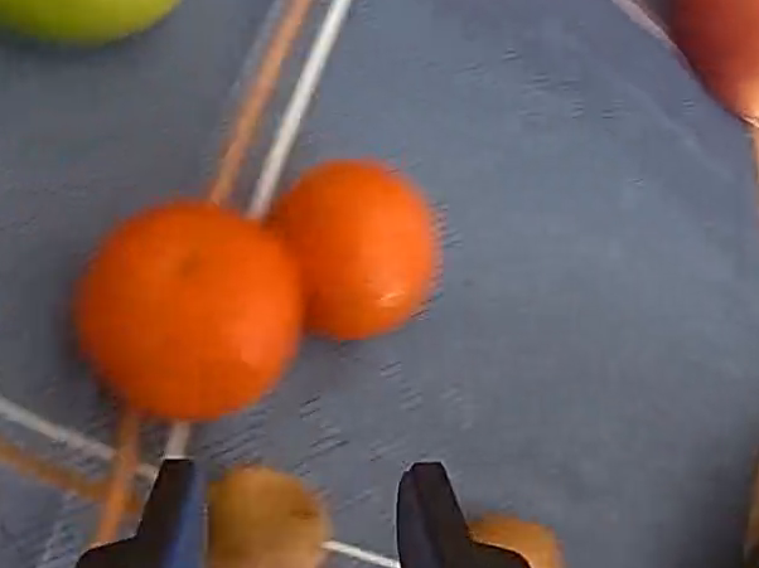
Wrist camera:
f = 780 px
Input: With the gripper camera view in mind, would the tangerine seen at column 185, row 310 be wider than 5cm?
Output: Nope
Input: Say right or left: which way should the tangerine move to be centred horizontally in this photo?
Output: right
